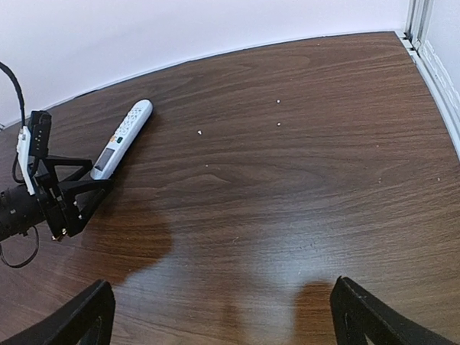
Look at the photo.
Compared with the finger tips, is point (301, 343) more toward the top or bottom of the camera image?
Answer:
bottom
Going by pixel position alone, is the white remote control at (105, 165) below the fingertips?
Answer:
no
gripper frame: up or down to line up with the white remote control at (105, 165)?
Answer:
down
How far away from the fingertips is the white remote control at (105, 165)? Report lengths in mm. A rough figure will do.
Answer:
303 millimeters
